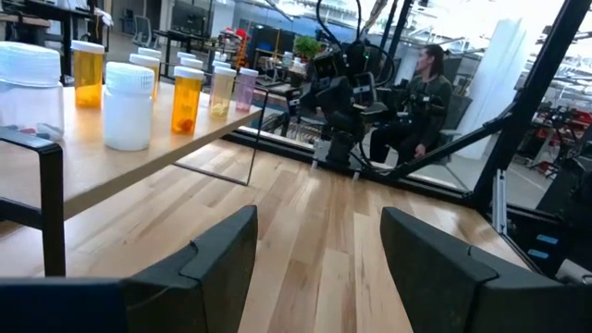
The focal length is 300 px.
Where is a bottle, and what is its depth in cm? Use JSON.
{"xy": [128, 78], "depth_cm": 20.8}
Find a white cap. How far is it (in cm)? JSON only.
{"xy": [30, 61], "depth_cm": 18.1}
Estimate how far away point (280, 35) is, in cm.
370.6
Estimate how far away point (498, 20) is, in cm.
351.0
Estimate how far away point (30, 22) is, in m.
2.98
